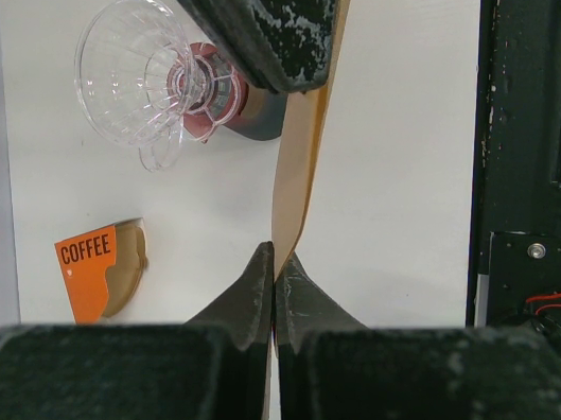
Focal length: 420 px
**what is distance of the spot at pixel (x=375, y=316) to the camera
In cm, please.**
45.0

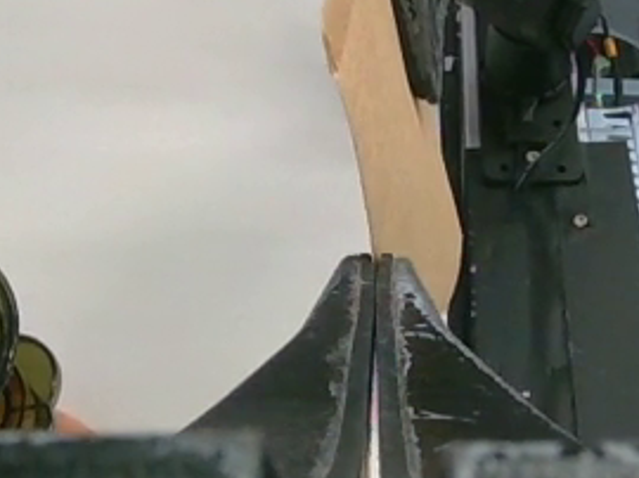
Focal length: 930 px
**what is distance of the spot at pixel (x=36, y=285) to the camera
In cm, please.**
62.7

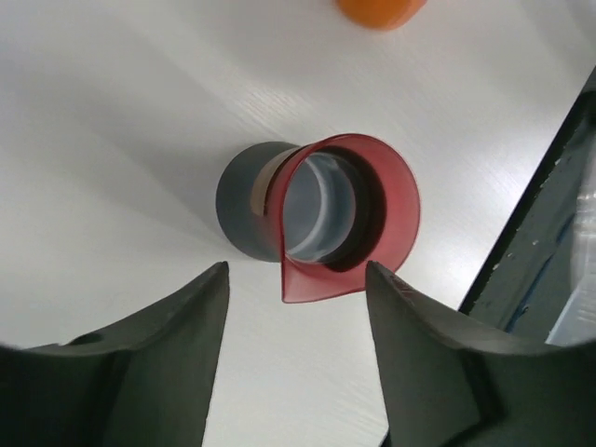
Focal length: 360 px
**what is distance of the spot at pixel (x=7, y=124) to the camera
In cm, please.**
22.1

